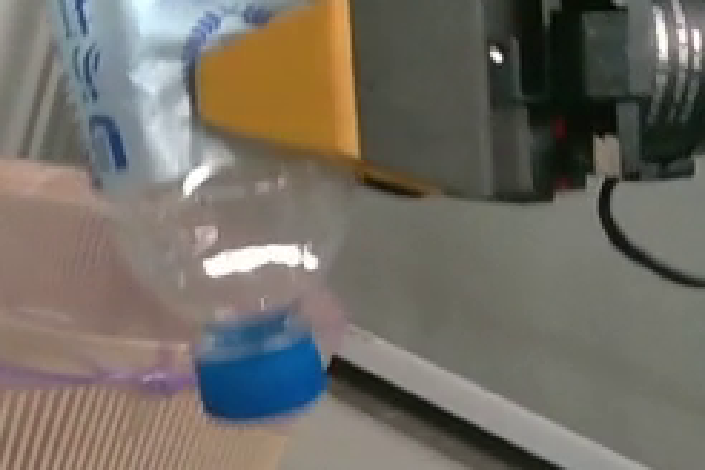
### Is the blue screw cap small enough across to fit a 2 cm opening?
Nope.

